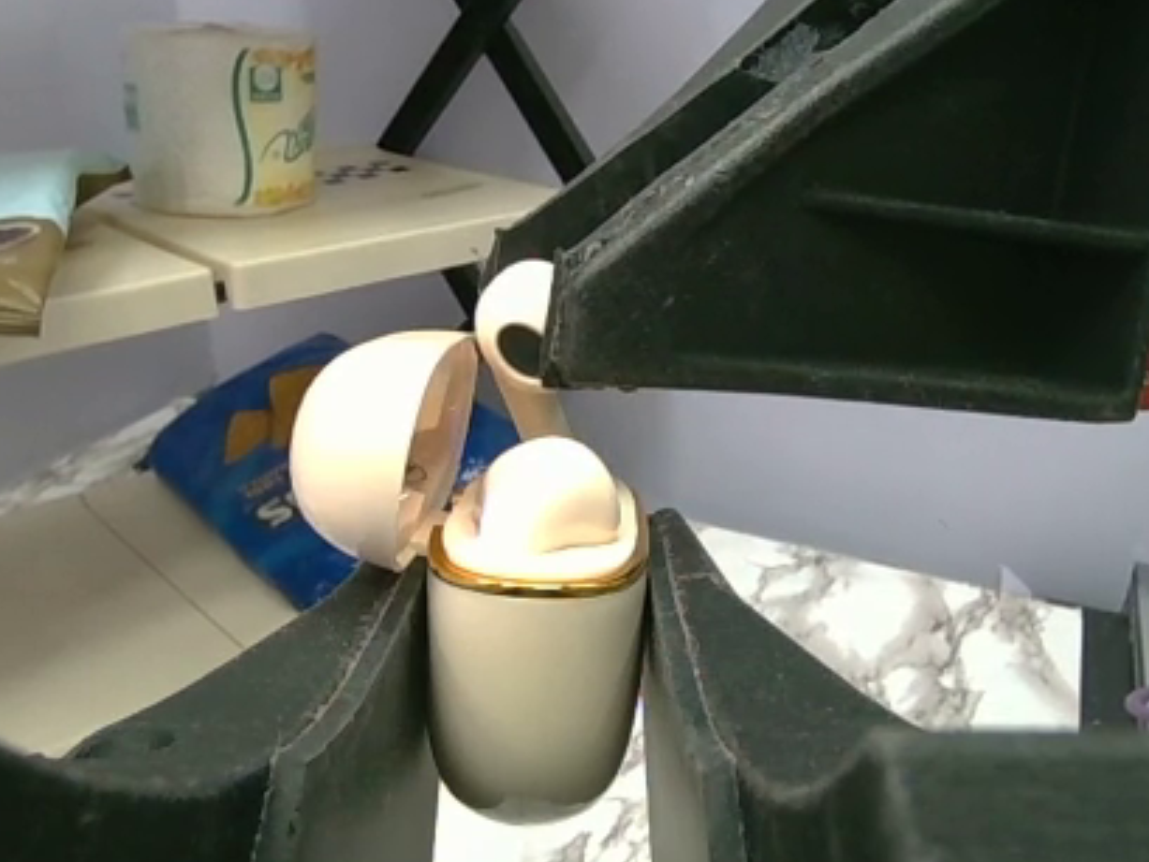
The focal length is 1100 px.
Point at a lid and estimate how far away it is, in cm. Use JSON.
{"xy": [389, 414], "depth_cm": 10.5}
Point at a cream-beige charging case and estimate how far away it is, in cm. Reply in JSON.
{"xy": [537, 554], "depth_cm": 10.8}
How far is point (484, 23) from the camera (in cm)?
65.8
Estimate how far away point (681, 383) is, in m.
0.128
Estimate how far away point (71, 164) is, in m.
0.492
